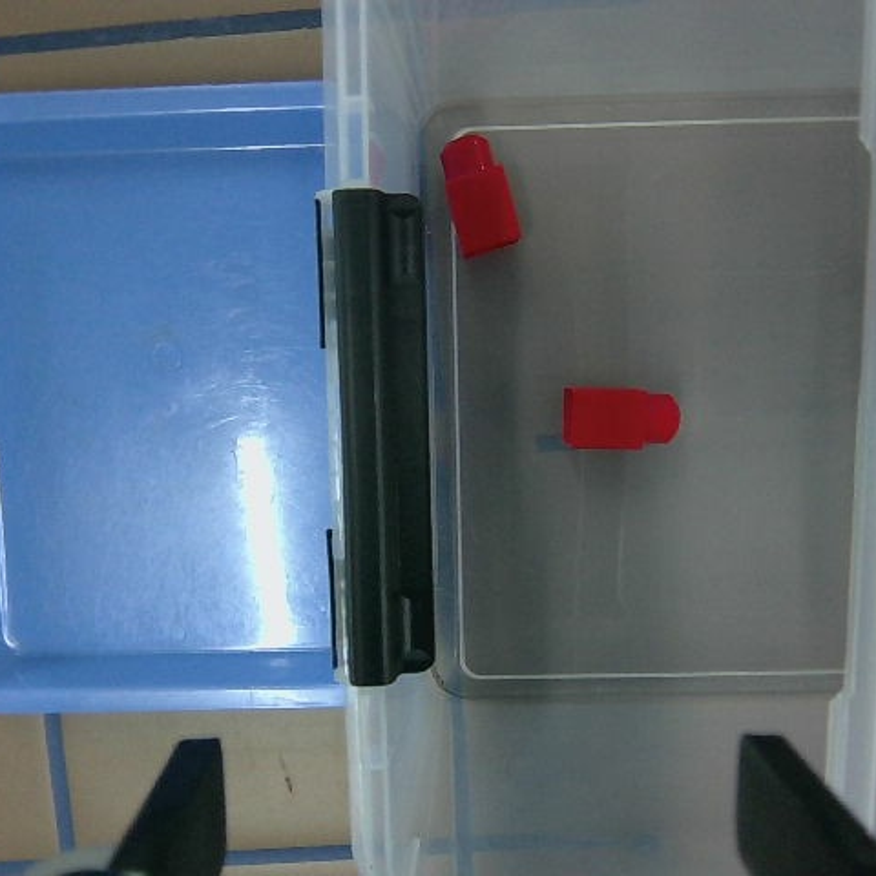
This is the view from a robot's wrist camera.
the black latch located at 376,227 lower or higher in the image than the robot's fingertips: higher
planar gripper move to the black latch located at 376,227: left by 1.1 inches; up by 4.7 inches
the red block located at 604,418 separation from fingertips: 11.7 inches
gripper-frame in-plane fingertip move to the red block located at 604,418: right by 3.3 inches; up by 1.6 inches
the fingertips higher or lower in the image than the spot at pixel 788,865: higher
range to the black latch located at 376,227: 11.7 inches
